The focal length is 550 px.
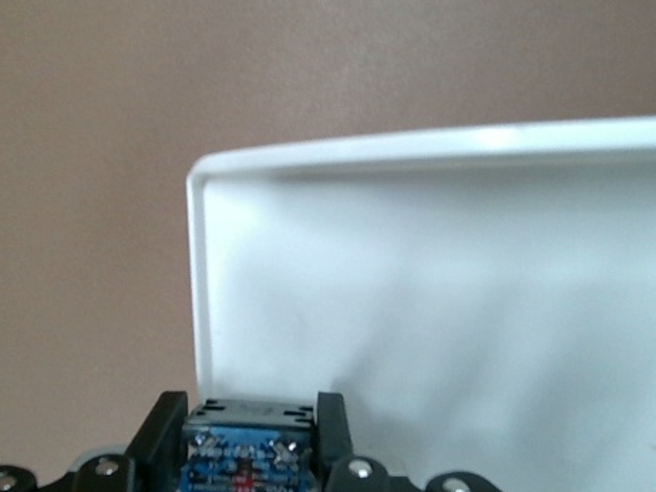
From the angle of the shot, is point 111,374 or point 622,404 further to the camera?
point 111,374

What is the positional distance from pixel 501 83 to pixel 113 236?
186 mm

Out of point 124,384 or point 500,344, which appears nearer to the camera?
point 500,344

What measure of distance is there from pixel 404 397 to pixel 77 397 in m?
0.178

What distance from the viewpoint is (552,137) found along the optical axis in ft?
0.548

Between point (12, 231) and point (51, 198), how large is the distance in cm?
2.8

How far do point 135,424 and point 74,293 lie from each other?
0.071m

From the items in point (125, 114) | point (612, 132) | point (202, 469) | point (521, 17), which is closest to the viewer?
point (202, 469)

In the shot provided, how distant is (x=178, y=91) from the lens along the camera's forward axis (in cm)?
24.4

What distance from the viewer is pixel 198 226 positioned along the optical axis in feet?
0.558

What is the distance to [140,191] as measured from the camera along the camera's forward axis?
0.252m

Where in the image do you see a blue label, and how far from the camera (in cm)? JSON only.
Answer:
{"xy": [248, 472], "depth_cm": 13.6}

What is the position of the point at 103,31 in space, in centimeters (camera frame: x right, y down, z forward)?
(-10.4, -10.0, 24.5)

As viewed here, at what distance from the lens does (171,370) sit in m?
0.260

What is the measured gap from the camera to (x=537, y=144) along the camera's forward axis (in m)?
0.165

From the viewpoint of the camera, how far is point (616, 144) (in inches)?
6.37

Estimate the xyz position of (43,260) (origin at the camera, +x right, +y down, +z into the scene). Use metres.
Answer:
(-0.140, 0.008, 0.262)

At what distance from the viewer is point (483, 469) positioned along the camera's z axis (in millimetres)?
177
